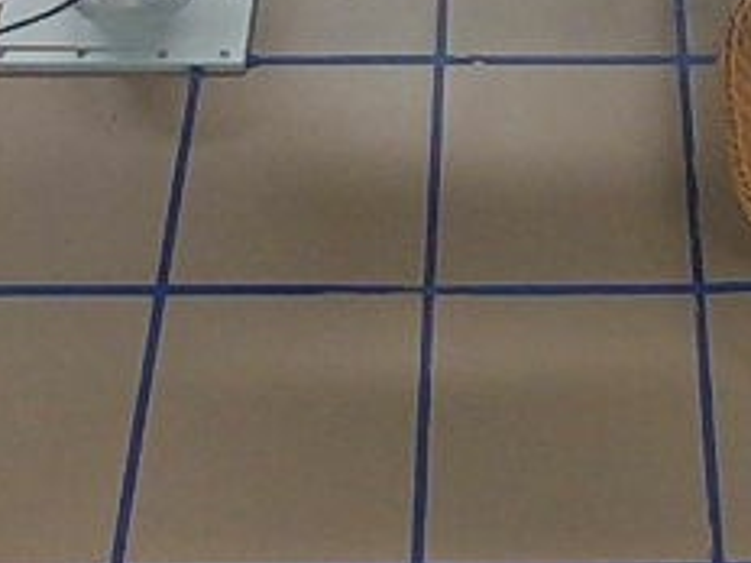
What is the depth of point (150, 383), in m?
1.02
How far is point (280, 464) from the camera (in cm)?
99.2
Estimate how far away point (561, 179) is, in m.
1.12
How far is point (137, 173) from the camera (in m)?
1.12
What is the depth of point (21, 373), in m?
1.03
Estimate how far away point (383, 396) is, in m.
1.02
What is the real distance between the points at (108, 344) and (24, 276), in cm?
10.8
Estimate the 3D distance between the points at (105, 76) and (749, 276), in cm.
65.3
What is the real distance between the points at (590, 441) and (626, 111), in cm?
32.0
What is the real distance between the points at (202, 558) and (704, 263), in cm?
48.6
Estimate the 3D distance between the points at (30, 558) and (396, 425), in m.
0.30
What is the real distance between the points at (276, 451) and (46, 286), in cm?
26.4
